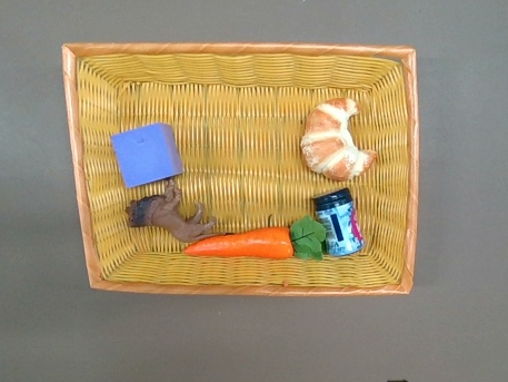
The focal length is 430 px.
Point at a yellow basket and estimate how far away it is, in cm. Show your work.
Pixel: (237, 101)
Opposite edges: (75, 169), (417, 169)
Size in pixels = 417 - 75 = 342 px
Physical size ~ 38.8 cm
Distance = focal length * physical size / size in pixels = 430 * 38.8 / 342 = 48.8 cm
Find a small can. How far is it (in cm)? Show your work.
Pixel: (336, 212)
Opposite edges: (330, 193), (348, 254)
Size in pixels = sqrt((348 - 330)**2 + (254 - 193)**2) = 64 px
Physical size ~ 7.6 cm
Distance = focal length * physical size / size in pixels = 430 * 7.6 / 64 = 51.1 cm
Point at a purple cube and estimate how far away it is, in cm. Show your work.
Pixel: (146, 150)
Opposite edges: (118, 162), (176, 146)
Size in pixels = sqrt((176 - 118)**2 + (162 - 146)**2) = 60 px
Physical size ~ 6.8 cm
Distance = focal length * physical size / size in pixels = 430 * 6.8 / 60 = 48.7 cm
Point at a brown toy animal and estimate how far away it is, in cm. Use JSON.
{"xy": [158, 209], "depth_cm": 53.3}
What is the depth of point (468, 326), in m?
0.586
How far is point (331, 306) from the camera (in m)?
0.583
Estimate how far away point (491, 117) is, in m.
0.541
